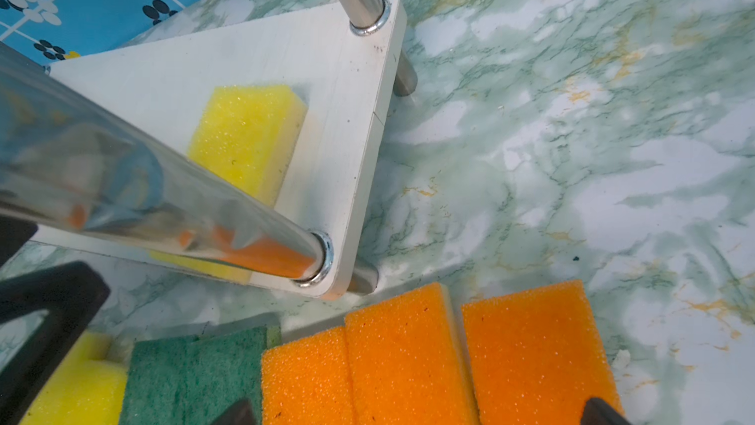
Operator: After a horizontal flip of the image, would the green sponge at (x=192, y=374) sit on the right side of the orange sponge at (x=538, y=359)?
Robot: Yes.
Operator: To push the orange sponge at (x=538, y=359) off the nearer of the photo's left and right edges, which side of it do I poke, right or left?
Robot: Left.
